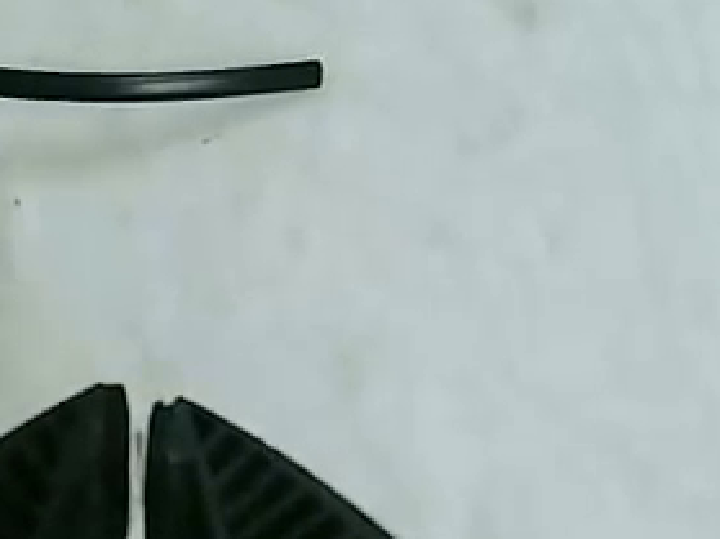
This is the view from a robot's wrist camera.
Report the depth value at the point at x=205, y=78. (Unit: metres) 0.214 metres
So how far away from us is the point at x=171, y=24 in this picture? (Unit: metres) 0.221 metres
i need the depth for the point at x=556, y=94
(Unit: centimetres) 22.1 centimetres
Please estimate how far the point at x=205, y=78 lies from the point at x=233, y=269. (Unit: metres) 0.036 metres
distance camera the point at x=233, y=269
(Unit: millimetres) 218 millimetres
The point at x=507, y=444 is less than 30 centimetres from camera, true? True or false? true
